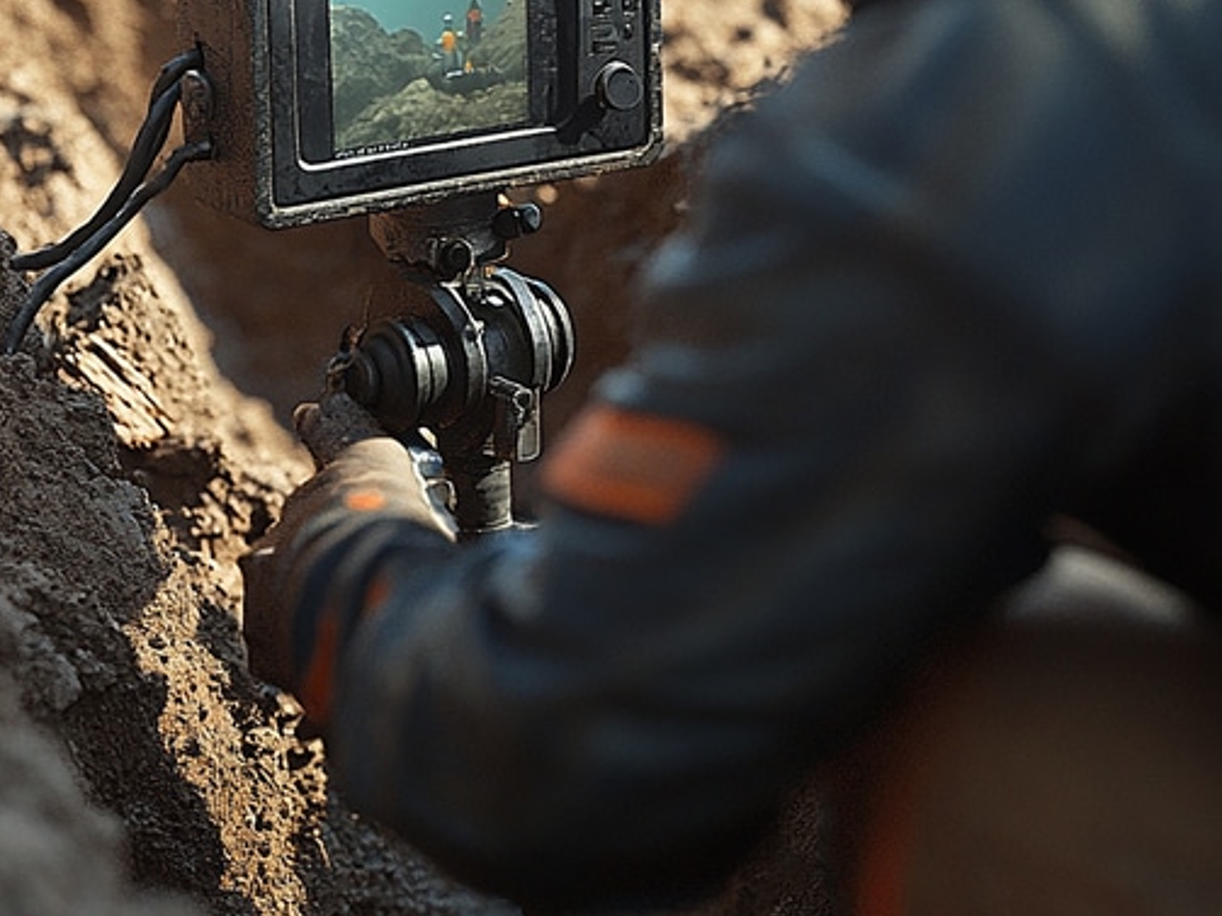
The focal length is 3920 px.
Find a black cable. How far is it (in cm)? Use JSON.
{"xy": [112, 200], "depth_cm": 153.8}
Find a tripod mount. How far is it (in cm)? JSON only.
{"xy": [460, 348], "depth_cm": 152.7}
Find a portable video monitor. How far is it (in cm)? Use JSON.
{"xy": [423, 35], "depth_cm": 152.5}
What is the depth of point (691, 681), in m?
1.187
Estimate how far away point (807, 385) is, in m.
1.157
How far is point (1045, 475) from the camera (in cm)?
116.3
